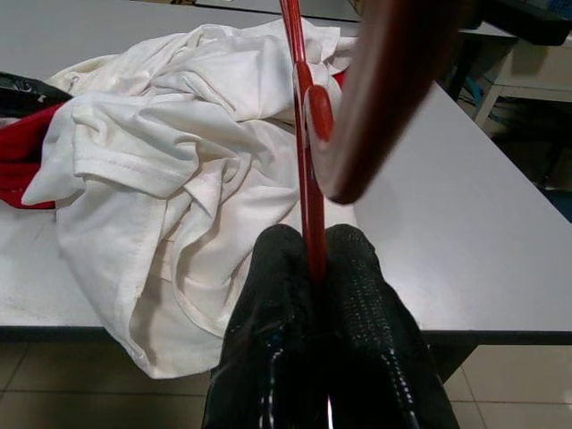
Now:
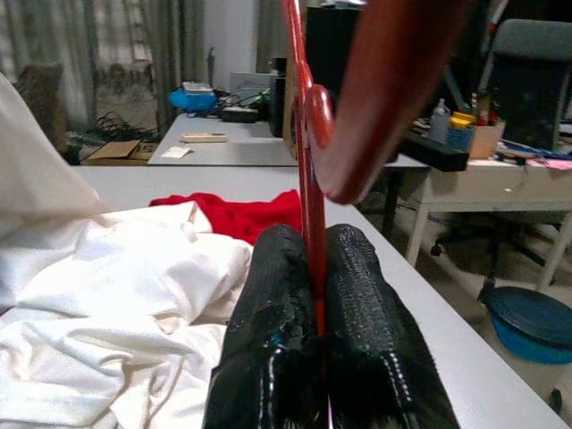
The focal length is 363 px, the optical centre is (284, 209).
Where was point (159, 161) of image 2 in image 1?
[208, 2]
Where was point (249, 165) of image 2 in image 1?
[308, 17]
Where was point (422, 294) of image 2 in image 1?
[491, 159]
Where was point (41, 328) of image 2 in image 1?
[112, 108]
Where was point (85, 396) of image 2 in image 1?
[161, 170]
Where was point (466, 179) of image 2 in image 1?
[557, 58]
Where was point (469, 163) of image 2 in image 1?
[568, 37]
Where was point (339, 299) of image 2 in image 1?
on the gripper
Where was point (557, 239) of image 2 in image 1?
out of view
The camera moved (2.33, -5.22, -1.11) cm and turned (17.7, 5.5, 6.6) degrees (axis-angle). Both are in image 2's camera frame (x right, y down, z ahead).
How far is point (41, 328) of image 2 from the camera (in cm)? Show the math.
In image 1: (112, 108)
Lens distortion: small
Corrected for the turn = (112, 108) rotated by (-17.7, -5.5, -6.6) degrees = (69, 243)
Shift in y = 243 - 328 = -85 px
Pixels from centre = 243 - 209 = 34 px
Depth = (focal length * move down - pixels from centre * move ahead) / shift = (363 * (-5.22) - 34 * (-1.11)) / (-85) = (-1894.86 - (-37.74)) / (-85) = -1857.12 / (-85) = 21.8 cm
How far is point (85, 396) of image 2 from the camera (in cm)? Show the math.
In image 1: (161, 170)
Lens distortion: small
Corrected for the turn = (161, 170) rotated by (-17.7, -5.5, -6.6) degrees = (120, 301)
Shift in y = 301 - 396 = -95 px
Pixels from centre = 301 - 209 = 92 px
Depth = (focal length * move down - pixels from centre * move ahead) / shift = (363 * (-5.22) - 92 * (-1.11)) / (-95) = (-1894.86 - (-102.12)) / (-95) = -1792.74 / (-95) = 18.9 cm
